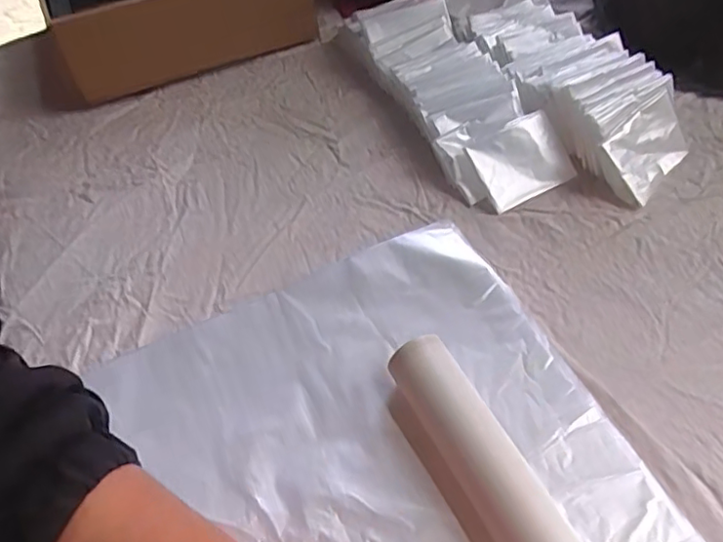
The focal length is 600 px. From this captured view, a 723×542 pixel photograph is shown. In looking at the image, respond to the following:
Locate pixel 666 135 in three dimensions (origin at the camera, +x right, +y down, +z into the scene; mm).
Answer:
(261, -116, 507)

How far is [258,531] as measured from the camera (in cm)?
34.7

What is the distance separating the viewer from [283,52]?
66.3 centimetres

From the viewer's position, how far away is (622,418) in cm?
38.2

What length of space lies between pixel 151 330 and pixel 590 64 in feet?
1.417

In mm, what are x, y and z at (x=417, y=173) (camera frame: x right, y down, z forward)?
(50, -87, 535)

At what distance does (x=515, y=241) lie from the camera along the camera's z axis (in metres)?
0.480

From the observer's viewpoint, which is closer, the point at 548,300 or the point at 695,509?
the point at 695,509

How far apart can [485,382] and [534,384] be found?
3.2cm

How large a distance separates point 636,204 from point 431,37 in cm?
26.0

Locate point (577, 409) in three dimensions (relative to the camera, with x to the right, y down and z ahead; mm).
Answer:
(138, 89, 375)

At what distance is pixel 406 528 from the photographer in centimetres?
34.2

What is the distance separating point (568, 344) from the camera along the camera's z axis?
0.420 metres

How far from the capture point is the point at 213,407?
1.311 ft

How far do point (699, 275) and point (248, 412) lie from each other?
1.139 feet

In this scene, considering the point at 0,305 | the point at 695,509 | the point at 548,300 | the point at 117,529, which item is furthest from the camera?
the point at 0,305

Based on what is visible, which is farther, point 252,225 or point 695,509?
point 252,225

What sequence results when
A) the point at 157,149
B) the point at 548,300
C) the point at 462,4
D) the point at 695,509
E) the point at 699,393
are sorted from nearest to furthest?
the point at 695,509 → the point at 699,393 → the point at 548,300 → the point at 157,149 → the point at 462,4

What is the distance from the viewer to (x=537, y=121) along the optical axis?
1.693 feet

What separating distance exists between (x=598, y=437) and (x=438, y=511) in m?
0.109

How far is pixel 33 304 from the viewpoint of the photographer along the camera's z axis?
1.581 feet

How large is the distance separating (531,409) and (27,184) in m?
0.488

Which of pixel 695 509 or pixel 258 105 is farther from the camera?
pixel 258 105
